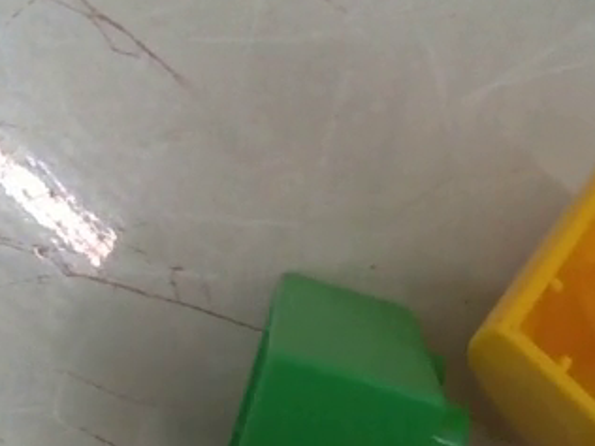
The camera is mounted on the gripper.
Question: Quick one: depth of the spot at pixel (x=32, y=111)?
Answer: 10.1 centimeters

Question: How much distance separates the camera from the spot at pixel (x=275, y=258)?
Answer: 10.3 centimeters

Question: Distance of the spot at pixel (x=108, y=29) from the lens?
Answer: 9.8 centimeters

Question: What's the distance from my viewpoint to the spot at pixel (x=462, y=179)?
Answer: 10.0 centimeters

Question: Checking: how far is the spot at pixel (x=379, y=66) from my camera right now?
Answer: 9.8 centimeters

